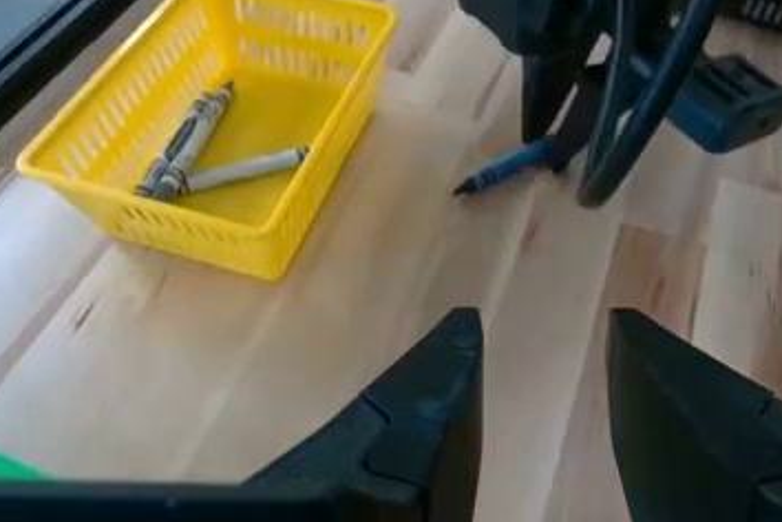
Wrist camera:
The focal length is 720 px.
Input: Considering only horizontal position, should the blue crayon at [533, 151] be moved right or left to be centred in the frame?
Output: Left
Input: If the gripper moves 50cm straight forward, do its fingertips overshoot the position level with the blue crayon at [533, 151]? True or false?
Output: True
